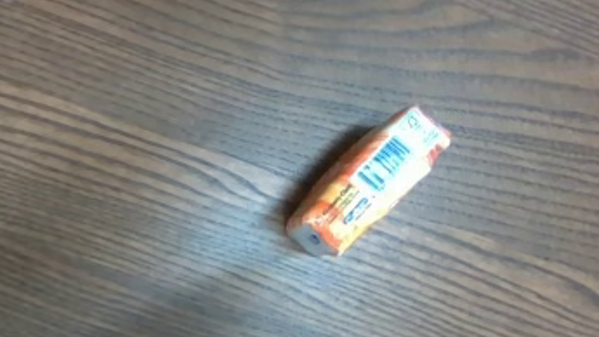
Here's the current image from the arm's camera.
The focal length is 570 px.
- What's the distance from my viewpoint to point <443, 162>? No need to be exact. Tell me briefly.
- The range from the camera to point <443, 162> is 12 in.
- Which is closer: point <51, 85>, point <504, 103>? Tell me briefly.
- Between point <51, 85> and point <504, 103>, the lens is nearest to point <51, 85>.
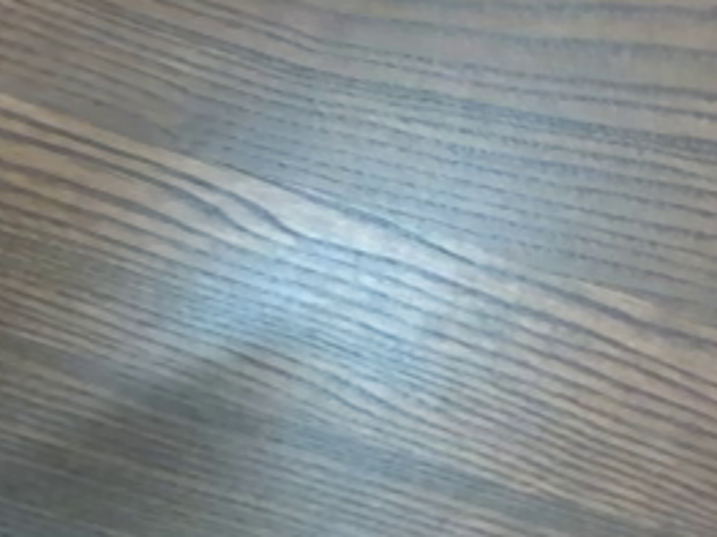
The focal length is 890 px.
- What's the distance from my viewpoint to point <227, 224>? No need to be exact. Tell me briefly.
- The range from the camera to point <227, 224> is 11 in.
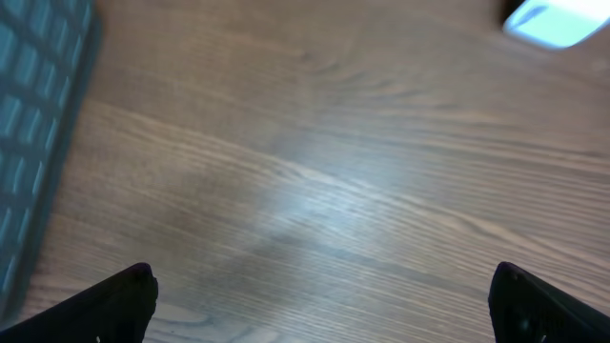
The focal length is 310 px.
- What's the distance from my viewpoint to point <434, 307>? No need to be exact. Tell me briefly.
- The range from the camera to point <434, 307> is 12 in.
